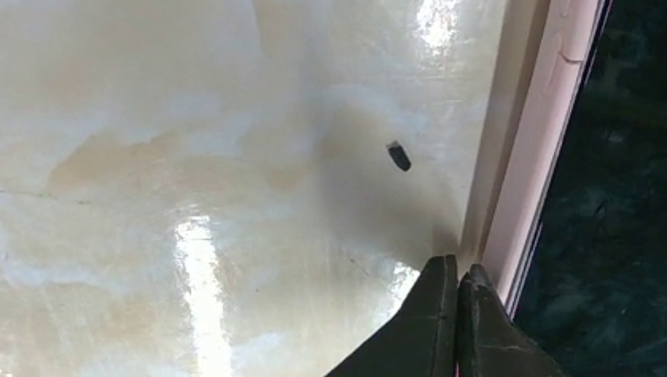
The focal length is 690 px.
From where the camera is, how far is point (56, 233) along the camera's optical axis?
0.126 metres

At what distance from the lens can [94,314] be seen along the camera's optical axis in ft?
0.456

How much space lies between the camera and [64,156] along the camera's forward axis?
11.7 centimetres

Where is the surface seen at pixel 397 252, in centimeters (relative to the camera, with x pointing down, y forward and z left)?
(1.3, 14.6, -1.4)

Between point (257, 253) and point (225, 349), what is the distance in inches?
1.08

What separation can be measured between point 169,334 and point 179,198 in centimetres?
3.5

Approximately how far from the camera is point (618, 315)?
146 mm

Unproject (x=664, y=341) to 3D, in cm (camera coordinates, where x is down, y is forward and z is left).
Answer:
(3.6, 15.2, -7.8)

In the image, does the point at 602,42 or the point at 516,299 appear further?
the point at 516,299

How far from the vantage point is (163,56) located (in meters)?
0.110

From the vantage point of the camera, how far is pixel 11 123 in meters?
0.112

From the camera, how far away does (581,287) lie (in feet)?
0.463

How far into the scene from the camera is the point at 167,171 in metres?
0.123

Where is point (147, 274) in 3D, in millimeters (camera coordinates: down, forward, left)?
(16, 136, 34)

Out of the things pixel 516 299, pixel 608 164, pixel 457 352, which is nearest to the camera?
pixel 457 352

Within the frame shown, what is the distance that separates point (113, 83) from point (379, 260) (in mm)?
63

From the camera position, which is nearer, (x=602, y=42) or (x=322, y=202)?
(x=602, y=42)

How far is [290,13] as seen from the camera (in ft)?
0.359

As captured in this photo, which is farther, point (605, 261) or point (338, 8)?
point (605, 261)

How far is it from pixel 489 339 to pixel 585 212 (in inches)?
1.84

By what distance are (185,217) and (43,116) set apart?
29 mm

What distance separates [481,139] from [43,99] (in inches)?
2.93

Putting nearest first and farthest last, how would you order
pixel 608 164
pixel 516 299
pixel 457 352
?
1. pixel 457 352
2. pixel 608 164
3. pixel 516 299
